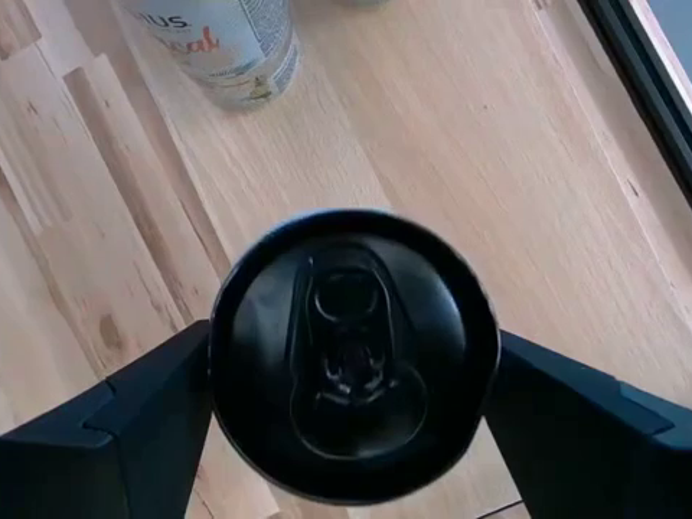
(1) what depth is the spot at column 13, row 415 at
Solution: 15.6 inches
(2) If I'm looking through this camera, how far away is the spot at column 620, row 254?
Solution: 9.5 inches
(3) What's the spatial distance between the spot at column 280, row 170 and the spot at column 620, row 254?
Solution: 6.9 inches
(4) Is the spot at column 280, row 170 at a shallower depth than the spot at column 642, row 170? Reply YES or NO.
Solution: YES
